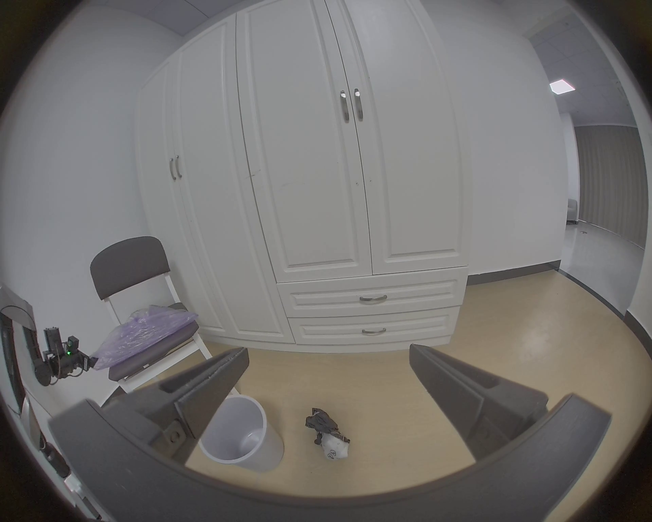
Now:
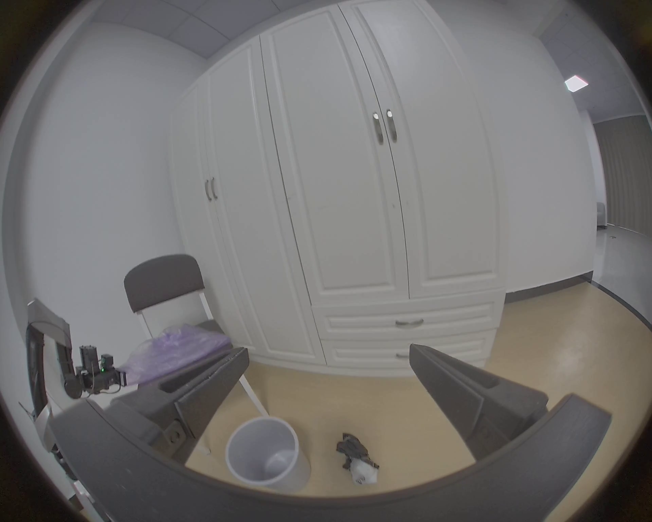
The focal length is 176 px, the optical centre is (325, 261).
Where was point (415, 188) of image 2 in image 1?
[379, 166]
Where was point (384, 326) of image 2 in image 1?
[348, 302]
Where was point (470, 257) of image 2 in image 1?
[431, 236]
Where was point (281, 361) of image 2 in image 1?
[251, 341]
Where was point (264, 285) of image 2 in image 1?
[230, 264]
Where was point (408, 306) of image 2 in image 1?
[371, 283]
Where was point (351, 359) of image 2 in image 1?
[318, 336]
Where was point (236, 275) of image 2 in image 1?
[201, 255]
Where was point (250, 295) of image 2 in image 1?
[216, 276]
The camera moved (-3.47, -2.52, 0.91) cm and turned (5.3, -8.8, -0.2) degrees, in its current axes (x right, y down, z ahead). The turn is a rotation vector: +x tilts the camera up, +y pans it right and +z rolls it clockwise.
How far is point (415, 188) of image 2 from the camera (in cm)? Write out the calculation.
Match in image 1: (379, 166)
Lens distortion: too large to triangulate
Depth ≈ 50.4 cm
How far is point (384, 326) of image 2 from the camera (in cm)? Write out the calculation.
Match in image 1: (348, 302)
Lens distortion: small
Without the rotation = (348, 302) rotated by (-5.3, 8.8, 0.2) degrees = (377, 321)
Parallax in x = 377 − 384 = -7 px, too small to triangulate
Depth ≈ 66.6 cm
